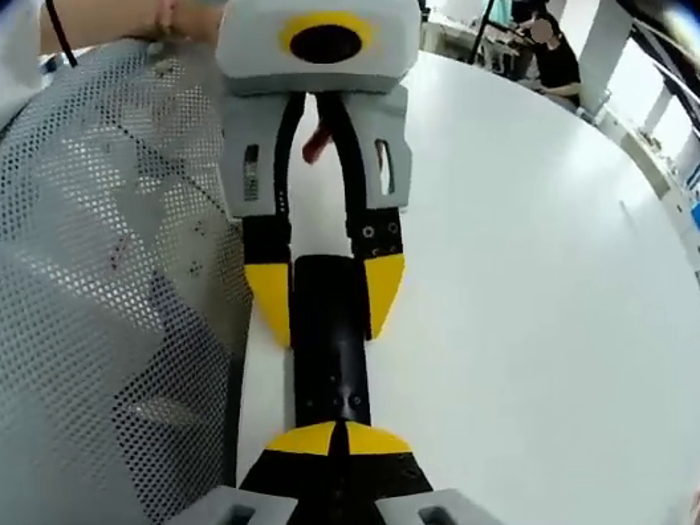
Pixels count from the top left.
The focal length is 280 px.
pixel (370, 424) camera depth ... 126 millimetres.
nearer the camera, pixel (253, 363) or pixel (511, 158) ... Pixel (253, 363).
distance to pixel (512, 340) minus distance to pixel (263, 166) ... 48 millimetres.
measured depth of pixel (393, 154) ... 127 millimetres.
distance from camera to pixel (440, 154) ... 267 millimetres.
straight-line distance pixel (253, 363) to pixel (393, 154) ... 131 millimetres.
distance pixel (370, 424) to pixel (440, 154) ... 256 millimetres.
